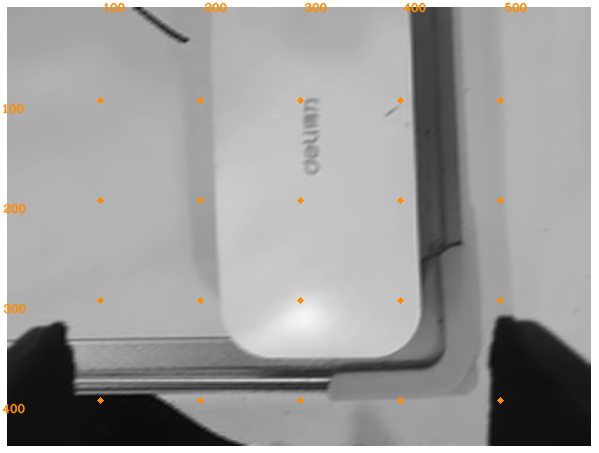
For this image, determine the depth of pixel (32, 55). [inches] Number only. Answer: 11.3
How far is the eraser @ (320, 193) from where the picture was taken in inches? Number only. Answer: 9.5
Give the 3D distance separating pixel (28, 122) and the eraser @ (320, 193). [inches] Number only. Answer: 4.5
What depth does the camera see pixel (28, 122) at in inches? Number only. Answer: 11.3
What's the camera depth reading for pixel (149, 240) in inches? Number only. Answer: 11.0
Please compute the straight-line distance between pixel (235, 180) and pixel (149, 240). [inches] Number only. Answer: 2.0
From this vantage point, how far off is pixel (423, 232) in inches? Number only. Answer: 10.4
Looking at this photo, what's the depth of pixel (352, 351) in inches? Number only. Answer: 9.7
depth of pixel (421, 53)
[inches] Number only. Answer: 10.5
